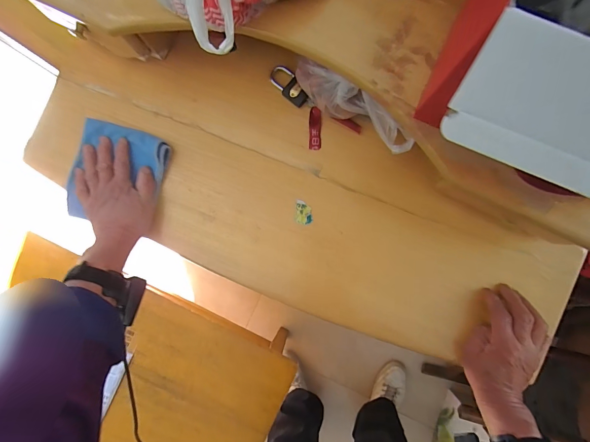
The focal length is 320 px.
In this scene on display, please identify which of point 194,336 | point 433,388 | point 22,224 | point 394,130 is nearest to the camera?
point 394,130

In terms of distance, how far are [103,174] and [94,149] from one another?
0.169ft

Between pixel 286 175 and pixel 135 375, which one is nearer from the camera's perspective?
pixel 286 175

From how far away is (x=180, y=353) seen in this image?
0.829 metres

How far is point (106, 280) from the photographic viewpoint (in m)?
0.410

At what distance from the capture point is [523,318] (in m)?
0.432

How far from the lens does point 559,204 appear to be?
357 mm

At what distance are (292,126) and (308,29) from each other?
0.144 m

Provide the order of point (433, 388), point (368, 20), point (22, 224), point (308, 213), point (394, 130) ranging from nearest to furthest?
point (368, 20), point (394, 130), point (308, 213), point (433, 388), point (22, 224)

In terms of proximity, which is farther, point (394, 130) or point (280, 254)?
point (280, 254)

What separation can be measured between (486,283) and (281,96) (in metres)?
0.426

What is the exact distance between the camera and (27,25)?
0.779m

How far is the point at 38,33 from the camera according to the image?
80.7 centimetres

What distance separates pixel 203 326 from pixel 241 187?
0.488 m

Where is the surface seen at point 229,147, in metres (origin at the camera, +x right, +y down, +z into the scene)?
(-0.105, -0.118, 0.517)

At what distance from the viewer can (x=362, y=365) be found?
3.900 feet

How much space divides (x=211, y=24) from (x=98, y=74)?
27.8cm

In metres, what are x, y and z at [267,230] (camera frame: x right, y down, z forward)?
(-0.043, 0.015, 0.504)

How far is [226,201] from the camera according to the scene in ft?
1.671

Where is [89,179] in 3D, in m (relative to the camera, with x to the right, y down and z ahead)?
(-0.313, -0.063, 0.492)

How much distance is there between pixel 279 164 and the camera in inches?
20.11

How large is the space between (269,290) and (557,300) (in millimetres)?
427

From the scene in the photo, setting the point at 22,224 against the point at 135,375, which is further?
the point at 22,224
